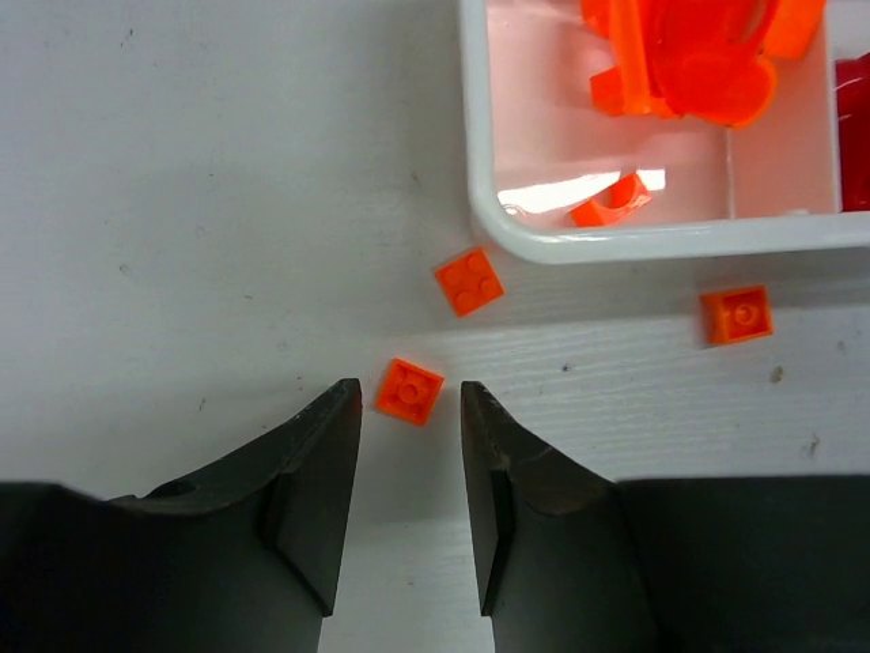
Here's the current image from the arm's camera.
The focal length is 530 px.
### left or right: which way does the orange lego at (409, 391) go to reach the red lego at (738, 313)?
right

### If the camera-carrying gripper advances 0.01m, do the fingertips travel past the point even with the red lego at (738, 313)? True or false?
false

